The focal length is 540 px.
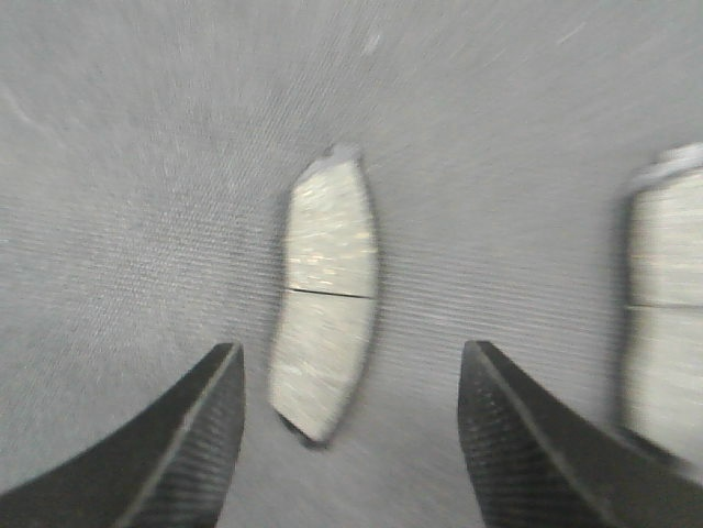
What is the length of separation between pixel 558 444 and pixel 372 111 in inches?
6.71

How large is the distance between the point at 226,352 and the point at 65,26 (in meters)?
0.20

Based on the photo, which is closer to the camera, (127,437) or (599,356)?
(127,437)

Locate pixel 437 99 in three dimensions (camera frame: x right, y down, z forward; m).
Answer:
(0.036, -0.060, 0.224)

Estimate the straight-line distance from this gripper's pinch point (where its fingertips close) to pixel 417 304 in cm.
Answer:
10.8

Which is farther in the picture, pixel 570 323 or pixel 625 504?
pixel 570 323

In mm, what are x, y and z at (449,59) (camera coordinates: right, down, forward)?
(41, -76, 223)

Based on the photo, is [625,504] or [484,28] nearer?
[625,504]

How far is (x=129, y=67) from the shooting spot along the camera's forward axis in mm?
234

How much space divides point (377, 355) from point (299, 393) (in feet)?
0.12

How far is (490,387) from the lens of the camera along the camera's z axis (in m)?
0.10

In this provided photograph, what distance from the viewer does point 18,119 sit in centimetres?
23.8

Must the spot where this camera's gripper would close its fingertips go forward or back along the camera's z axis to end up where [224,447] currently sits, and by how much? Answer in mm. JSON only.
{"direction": "back", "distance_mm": 18}

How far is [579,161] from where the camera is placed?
0.22 m

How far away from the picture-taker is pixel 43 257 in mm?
237

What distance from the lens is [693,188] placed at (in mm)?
204

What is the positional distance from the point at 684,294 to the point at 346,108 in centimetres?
14.8

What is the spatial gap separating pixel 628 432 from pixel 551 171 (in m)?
0.11

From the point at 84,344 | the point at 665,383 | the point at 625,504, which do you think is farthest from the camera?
the point at 84,344

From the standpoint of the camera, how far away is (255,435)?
23.0 centimetres

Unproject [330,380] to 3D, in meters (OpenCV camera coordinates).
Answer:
(-0.009, 0.056, 0.226)

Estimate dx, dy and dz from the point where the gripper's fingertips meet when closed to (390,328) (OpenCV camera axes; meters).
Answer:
(0.016, 0.004, 0.104)

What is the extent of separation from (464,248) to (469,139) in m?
0.04

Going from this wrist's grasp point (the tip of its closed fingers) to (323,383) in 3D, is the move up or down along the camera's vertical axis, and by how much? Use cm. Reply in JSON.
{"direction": "down", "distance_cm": 2.7}

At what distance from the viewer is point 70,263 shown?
0.24 meters

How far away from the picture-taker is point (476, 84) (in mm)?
223

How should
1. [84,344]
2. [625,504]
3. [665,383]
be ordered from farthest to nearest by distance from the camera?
[84,344]
[665,383]
[625,504]
